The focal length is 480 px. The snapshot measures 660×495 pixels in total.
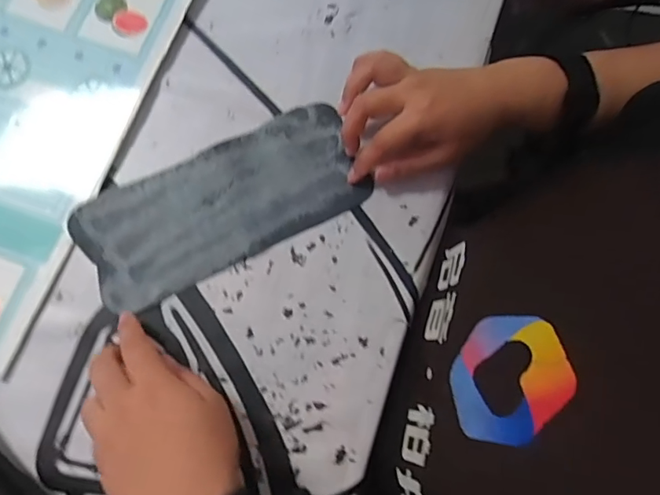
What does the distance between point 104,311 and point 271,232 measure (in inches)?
5.44

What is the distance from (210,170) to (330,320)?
6.14 inches

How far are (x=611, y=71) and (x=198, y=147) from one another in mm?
342

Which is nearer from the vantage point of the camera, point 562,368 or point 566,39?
point 562,368

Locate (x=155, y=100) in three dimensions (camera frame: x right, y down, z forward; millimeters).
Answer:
(-149, -126, 409)

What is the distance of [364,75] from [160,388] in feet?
0.87

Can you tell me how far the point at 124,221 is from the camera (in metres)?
0.38

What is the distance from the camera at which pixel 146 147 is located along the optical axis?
1.310 ft

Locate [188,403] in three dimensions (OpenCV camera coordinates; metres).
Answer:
(-0.086, 0.095, 0.292)

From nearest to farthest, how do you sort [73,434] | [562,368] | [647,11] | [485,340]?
[562,368]
[485,340]
[73,434]
[647,11]

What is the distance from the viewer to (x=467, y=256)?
0.34 metres

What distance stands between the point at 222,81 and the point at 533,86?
254mm

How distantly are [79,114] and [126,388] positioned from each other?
0.24 meters

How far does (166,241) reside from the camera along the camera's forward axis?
377 mm

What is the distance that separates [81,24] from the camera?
1.382 feet

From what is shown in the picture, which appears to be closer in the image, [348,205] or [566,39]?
[348,205]

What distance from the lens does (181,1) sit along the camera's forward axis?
425 millimetres

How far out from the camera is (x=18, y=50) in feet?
1.36

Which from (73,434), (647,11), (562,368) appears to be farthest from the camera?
(647,11)

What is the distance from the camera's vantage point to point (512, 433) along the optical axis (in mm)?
252

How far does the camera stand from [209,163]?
1.289 ft

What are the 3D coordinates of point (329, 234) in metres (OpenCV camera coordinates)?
(0.000, -0.010, 0.384)

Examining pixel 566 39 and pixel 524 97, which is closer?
pixel 524 97
